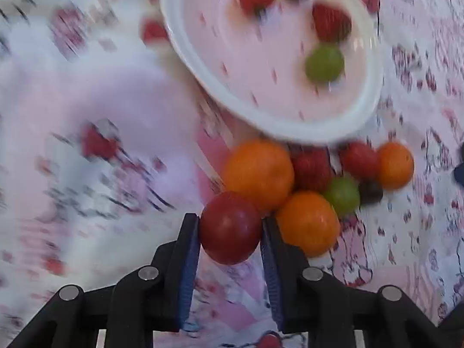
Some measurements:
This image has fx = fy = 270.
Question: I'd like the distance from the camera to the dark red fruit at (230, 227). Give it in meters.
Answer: 0.108

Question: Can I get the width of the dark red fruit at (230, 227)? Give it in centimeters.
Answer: 2.8

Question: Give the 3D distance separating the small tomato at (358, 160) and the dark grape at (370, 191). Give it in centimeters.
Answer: 2.7

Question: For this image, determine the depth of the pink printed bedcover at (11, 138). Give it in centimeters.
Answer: 11.2

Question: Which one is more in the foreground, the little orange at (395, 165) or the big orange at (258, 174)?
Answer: big orange

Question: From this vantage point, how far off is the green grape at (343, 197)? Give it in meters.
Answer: 0.174

